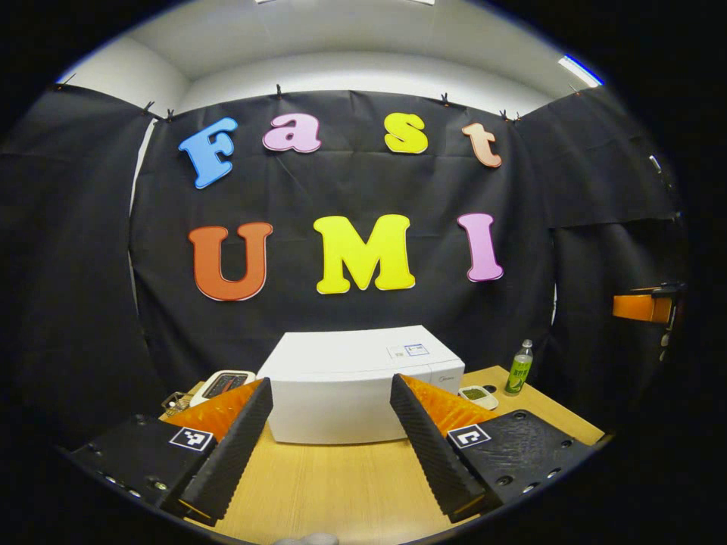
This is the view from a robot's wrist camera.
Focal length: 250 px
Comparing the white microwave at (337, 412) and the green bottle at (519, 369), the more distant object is the green bottle.
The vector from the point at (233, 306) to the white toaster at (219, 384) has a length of 33.8 cm.
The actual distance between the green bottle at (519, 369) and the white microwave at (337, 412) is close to 49.3 cm.
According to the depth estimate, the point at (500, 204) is 84.7 cm from the camera.
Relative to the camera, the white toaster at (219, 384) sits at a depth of 41.5 cm.
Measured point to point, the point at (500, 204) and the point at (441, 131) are 45.0 cm apart.
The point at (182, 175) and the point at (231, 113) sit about 38.2 cm from each other.
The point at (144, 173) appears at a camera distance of 56.0 cm.
